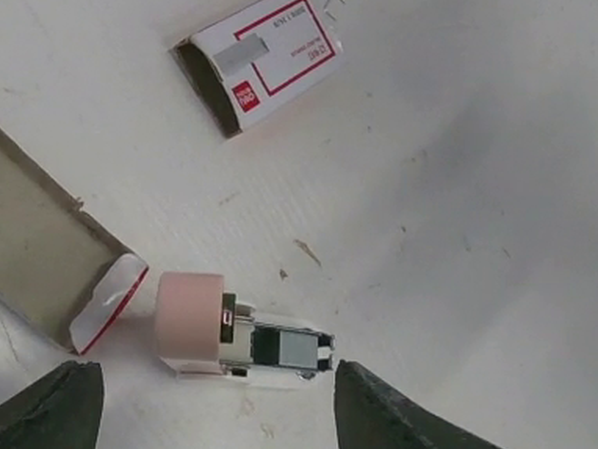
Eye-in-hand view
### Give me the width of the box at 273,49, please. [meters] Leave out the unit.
0.037

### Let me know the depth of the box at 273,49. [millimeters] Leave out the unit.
237

